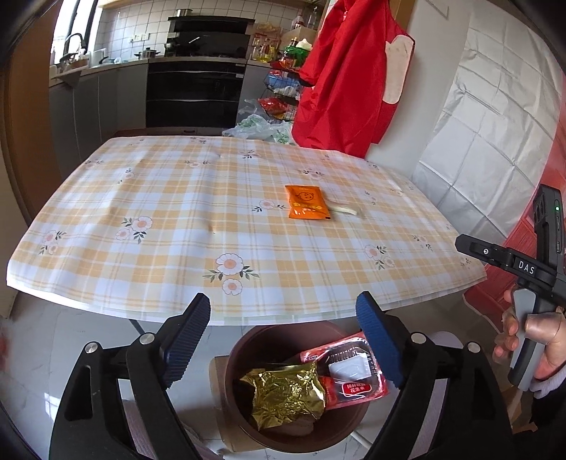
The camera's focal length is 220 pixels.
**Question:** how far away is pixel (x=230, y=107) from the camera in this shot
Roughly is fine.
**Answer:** 1.71 m

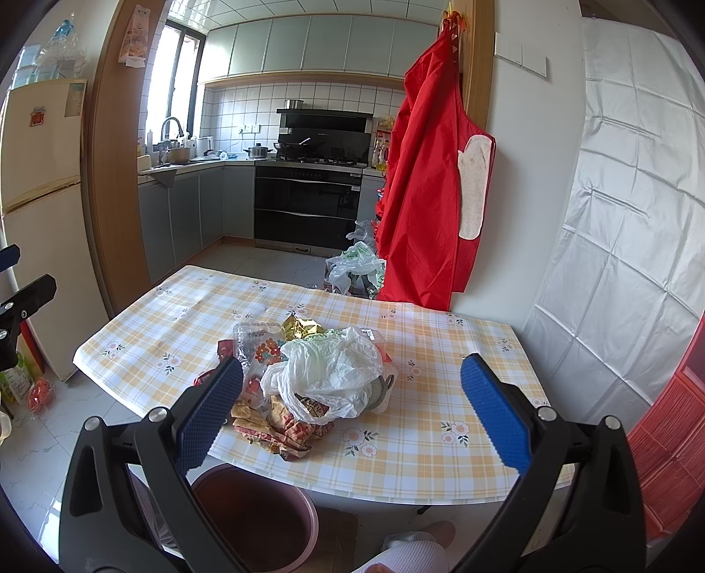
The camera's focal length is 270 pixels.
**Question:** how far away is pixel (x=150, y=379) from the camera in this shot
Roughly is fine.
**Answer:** 0.43 m

